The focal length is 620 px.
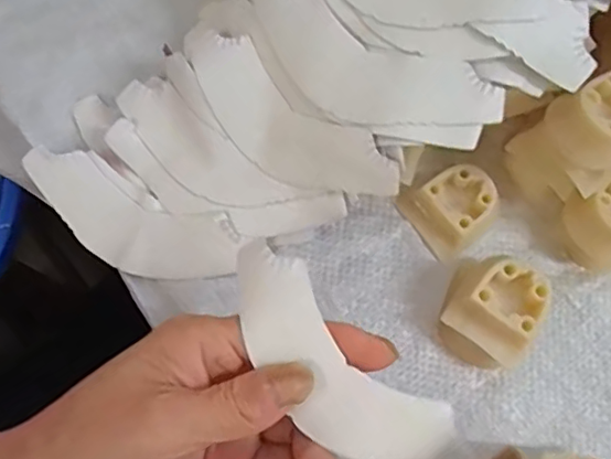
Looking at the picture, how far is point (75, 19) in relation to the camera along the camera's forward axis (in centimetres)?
33.0

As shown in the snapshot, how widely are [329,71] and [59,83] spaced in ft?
0.476

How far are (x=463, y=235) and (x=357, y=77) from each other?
91mm

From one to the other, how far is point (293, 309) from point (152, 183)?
0.375 feet

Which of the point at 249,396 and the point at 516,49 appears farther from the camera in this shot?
the point at 516,49

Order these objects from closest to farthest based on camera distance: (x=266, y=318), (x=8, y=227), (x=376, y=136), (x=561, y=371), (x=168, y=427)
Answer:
1. (x=168, y=427)
2. (x=266, y=318)
3. (x=376, y=136)
4. (x=561, y=371)
5. (x=8, y=227)

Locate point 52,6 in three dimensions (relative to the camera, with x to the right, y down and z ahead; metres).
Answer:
(-0.136, -0.120, 0.334)

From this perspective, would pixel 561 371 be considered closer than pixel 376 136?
No

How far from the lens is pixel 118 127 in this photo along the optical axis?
0.958ft

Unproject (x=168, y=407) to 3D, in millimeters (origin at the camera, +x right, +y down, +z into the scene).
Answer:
(-44, 58, 201)

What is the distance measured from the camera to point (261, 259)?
0.228m

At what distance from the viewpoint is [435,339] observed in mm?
288

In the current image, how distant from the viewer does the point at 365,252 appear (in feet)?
0.981

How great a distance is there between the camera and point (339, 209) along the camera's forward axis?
0.890 feet

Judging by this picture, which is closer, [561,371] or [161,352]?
[161,352]

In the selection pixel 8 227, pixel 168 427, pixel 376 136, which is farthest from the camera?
pixel 8 227

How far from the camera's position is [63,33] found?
0.326 m

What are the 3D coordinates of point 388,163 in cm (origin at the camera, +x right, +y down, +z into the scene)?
(3.4, -2.6, 25.0)

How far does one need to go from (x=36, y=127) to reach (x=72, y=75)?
33mm

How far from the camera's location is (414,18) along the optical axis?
9.96 inches

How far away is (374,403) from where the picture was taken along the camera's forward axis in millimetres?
221

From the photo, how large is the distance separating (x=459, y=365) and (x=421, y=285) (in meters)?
0.041

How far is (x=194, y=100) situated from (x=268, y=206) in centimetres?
5.9
